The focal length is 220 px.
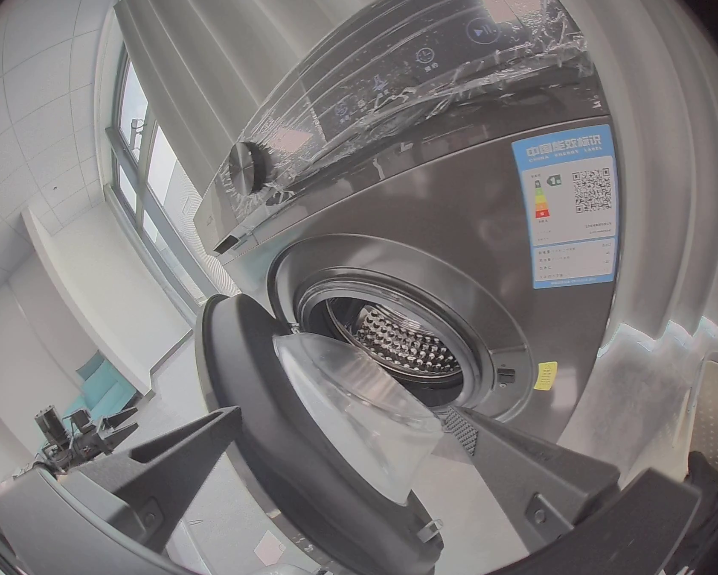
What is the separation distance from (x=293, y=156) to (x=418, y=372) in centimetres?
44.3

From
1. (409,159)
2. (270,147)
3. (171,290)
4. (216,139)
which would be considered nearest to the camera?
(409,159)

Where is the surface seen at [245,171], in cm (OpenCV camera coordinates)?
(-11.9, -12.6, 20.4)

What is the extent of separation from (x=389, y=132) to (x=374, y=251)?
105 millimetres

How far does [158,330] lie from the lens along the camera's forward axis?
2725mm

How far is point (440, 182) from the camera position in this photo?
0.474 feet

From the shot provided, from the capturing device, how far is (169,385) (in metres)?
2.166

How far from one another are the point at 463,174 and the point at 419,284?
0.350 feet

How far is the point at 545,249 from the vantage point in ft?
0.435

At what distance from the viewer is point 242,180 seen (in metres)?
0.215

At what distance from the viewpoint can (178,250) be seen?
2006mm

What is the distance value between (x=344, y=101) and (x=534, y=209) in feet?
0.487

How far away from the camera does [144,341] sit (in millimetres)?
2468

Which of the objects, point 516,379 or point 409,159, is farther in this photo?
point 516,379

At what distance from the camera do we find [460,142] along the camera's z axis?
0.121 meters

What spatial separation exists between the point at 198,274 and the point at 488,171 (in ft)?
9.353

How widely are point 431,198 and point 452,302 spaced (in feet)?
0.326

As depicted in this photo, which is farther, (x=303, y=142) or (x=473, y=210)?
(x=303, y=142)

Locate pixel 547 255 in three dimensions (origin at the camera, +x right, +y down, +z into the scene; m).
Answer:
(0.137, -0.025, 0.134)

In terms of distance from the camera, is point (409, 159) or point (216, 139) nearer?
point (409, 159)

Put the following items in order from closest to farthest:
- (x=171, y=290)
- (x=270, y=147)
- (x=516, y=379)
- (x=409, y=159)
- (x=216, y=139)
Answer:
(x=409, y=159) < (x=270, y=147) < (x=516, y=379) < (x=216, y=139) < (x=171, y=290)

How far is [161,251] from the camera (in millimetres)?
2709

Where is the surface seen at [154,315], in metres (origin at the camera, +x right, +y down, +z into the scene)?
(-3.323, 0.432, 2.737)
